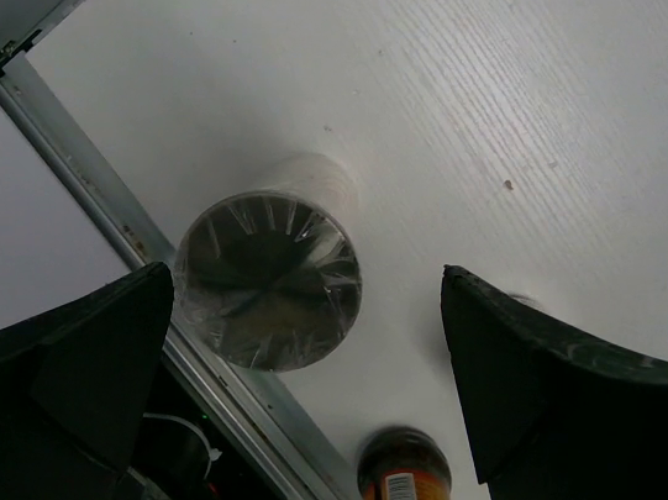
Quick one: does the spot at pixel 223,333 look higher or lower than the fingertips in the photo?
lower
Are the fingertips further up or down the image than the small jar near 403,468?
up
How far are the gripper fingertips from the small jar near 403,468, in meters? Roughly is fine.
0.23 meters
